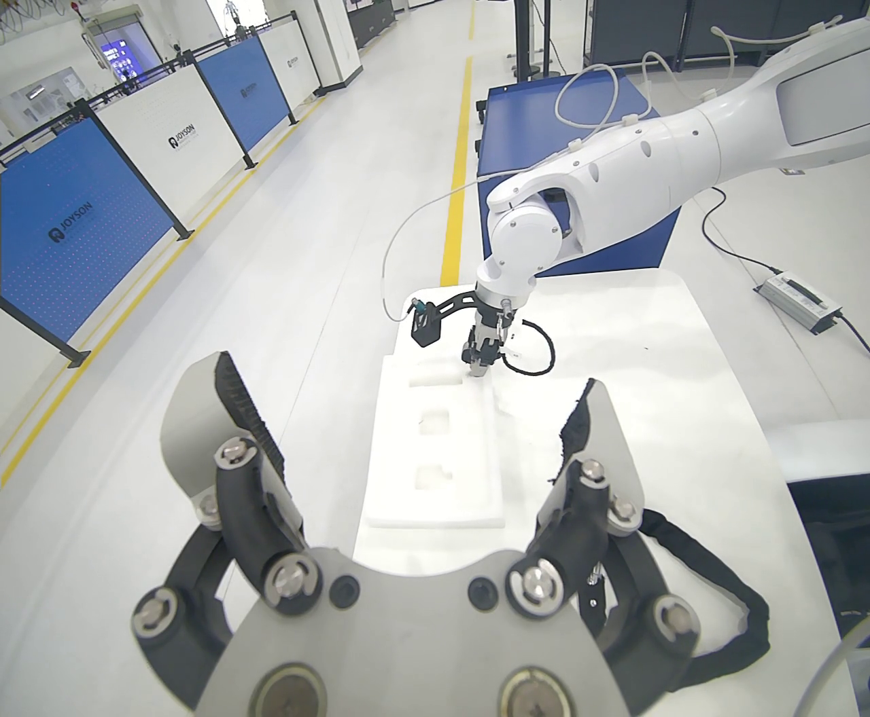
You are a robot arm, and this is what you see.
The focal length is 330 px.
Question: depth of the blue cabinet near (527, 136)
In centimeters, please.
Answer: 73.9 centimeters.

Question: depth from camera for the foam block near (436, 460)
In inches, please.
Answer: 19.8 inches.

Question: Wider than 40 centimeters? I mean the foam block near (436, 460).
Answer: No.

